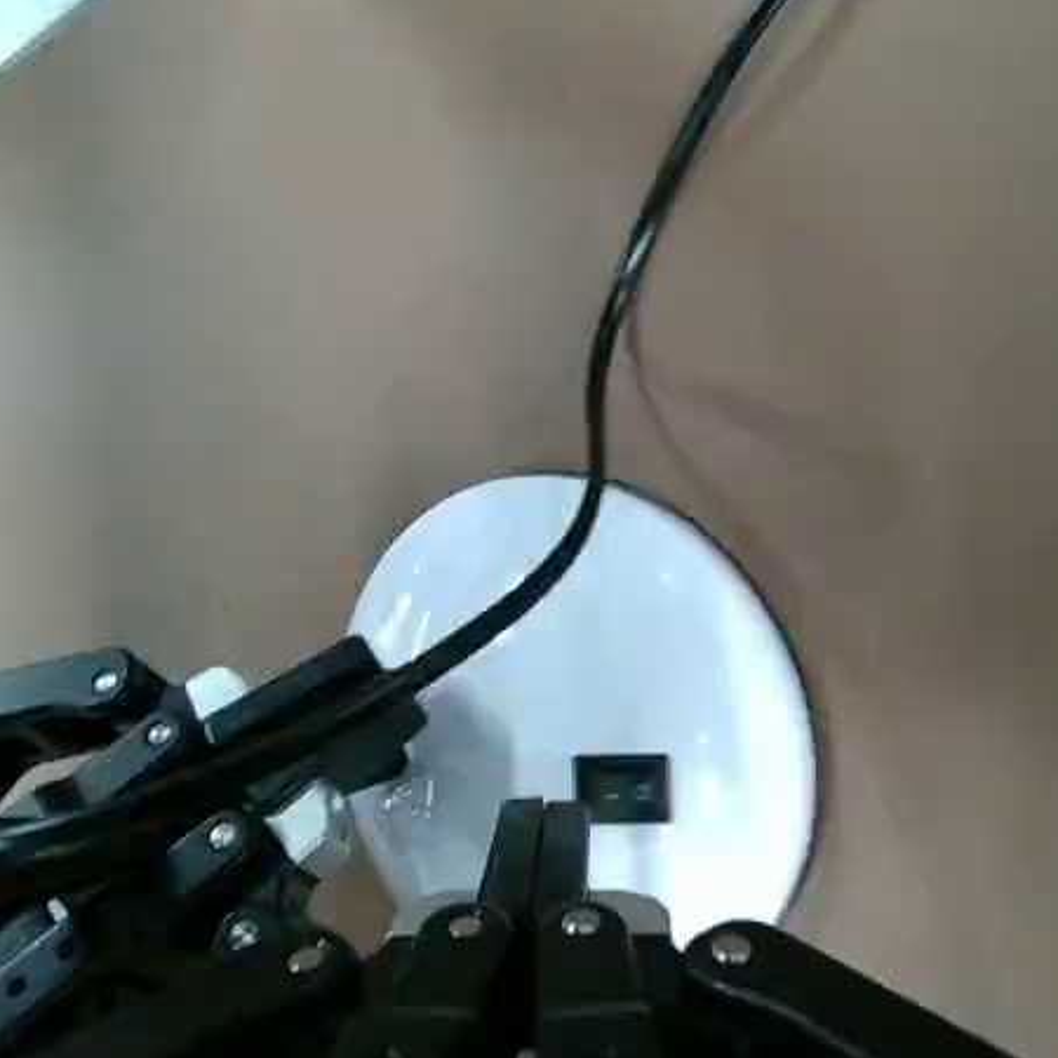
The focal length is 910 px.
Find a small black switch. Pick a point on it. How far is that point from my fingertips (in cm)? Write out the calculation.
Where the fingertips would meet: pixel (552, 840), depth ≈ 15.6 cm
Small black switch: pixel (624, 786), depth ≈ 21.1 cm
Forward = object depth − fingertip depth = 21.1 − 15.6 = 5.5 cm
Right of the fingertips ≈ 1.4 cm
Down from the fingertips ≈ 0.7 cm
Total distance = √(forward² + right² + down²) = √(5.5² + 1.4² + 0.7²) = 5.7 cm
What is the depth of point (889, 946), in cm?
19.5
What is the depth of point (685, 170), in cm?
21.3
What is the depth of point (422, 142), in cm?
25.2
